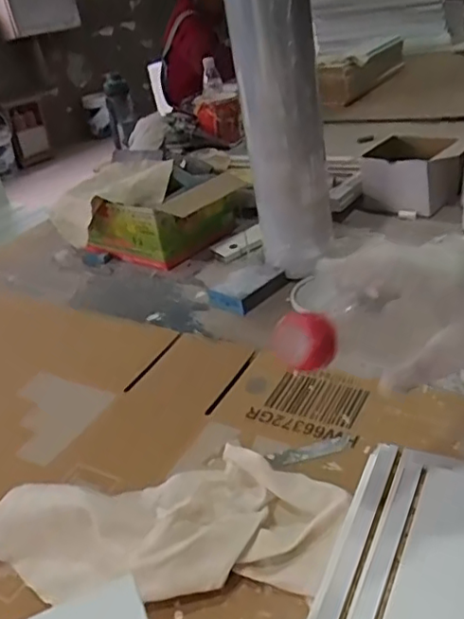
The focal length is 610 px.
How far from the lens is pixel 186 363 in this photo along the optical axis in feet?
2.369

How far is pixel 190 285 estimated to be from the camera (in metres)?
0.940

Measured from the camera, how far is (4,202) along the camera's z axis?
2.411 m

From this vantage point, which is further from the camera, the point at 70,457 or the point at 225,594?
the point at 70,457

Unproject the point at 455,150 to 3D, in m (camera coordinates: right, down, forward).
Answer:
(0.385, -0.275, 1.017)

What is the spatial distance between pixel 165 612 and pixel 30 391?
335 millimetres

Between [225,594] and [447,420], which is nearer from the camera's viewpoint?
[225,594]

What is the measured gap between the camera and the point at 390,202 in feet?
3.555

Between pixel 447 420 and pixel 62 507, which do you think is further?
pixel 447 420

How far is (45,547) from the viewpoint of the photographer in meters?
0.521

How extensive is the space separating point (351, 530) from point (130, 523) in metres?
0.194

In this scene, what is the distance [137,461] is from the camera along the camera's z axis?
70.1cm

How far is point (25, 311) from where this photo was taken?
0.753 meters

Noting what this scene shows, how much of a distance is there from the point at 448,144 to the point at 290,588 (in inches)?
32.56

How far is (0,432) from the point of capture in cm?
68.5

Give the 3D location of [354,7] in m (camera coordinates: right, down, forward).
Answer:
(0.425, -1.048, 2.041)

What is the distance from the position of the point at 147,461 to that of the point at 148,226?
0.402 metres

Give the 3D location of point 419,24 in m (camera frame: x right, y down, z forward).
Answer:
(0.673, -1.028, 2.111)

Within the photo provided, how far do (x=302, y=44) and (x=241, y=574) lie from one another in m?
0.579

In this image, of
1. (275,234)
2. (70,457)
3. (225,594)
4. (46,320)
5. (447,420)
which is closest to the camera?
(225,594)

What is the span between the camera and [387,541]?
38.0 cm

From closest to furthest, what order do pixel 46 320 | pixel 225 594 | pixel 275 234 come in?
pixel 225 594, pixel 46 320, pixel 275 234

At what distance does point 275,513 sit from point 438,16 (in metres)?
2.158
